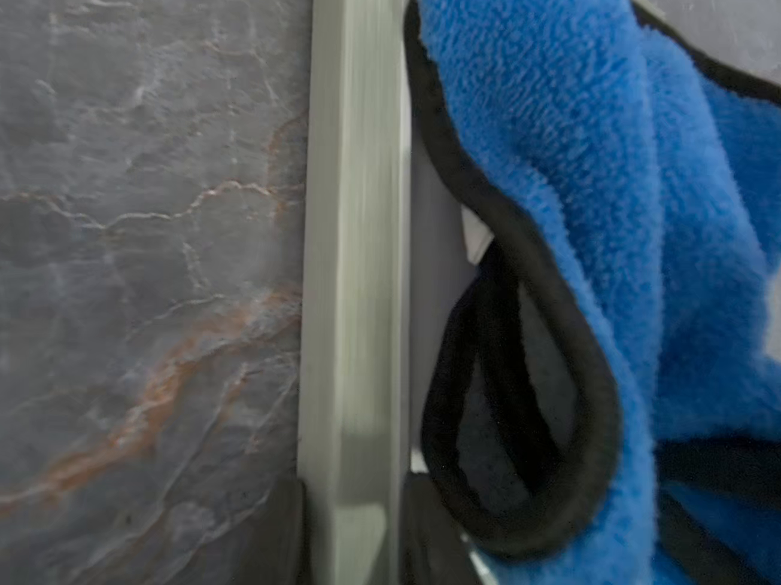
You're trying to reach the plush royal-blue cloth at [521, 19]. Move left or right?
1. left 2. right
2
Please tell me how far I should go up or down in the tool frame to center on the plush royal-blue cloth at [521, 19].
1. down 9 cm 2. up 9 cm
2
What's the forward offset of the plush royal-blue cloth at [521, 19] from the fingertips along the tool axis?
1. 3 cm 2. 4 cm 3. 2 cm
2
